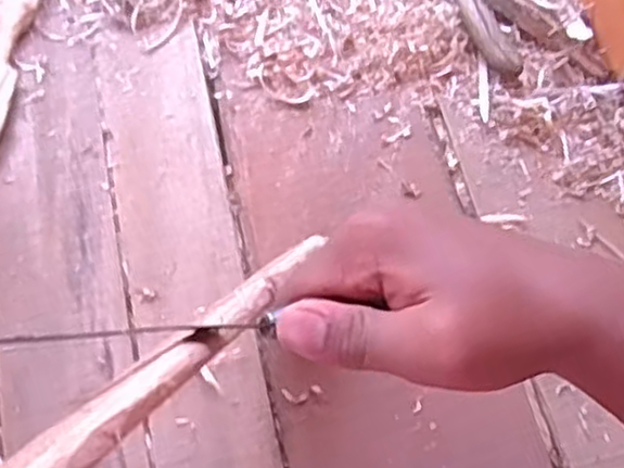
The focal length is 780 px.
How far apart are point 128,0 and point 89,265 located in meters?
0.234

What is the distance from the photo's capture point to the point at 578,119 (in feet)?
2.063

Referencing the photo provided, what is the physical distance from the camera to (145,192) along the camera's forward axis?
609 mm

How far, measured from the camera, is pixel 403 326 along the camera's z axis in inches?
10.37

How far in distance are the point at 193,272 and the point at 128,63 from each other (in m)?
0.198

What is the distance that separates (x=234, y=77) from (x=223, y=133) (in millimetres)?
53

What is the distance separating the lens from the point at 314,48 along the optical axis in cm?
66.1

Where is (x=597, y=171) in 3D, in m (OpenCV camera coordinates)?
(0.229, -0.050, 0.609)

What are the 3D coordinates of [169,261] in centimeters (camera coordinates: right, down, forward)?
(-10.3, 2.0, 58.6)

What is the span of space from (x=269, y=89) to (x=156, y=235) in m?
0.154

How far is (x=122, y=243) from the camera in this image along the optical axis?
0.595 m

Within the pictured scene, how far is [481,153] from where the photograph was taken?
0.620 meters

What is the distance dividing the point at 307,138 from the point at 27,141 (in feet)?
0.712

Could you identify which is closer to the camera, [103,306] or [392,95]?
[103,306]

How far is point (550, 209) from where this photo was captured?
59.8cm

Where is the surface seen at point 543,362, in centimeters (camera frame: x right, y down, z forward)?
(8.0, 4.4, 26.4)

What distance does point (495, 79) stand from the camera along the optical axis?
639 mm

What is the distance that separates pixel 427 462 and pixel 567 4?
0.405m

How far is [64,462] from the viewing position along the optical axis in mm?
179
